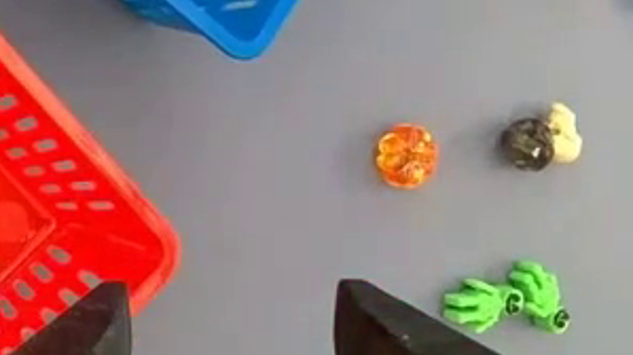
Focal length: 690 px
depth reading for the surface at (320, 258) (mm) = 255
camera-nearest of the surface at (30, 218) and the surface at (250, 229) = surface at (30, 218)
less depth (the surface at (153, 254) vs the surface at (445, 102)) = surface at (153, 254)
